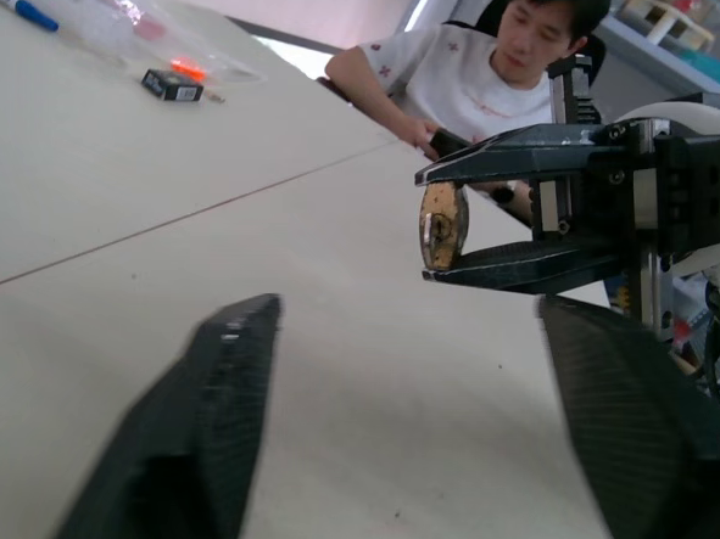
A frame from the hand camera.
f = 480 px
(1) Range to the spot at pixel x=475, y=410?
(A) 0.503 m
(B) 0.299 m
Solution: (B)
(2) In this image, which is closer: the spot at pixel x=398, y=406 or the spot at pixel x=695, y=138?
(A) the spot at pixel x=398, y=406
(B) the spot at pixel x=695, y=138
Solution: (B)
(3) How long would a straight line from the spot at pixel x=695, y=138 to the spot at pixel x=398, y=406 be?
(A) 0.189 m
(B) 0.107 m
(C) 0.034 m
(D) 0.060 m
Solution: (A)
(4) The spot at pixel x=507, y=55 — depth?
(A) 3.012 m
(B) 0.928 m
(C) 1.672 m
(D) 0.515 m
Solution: (B)
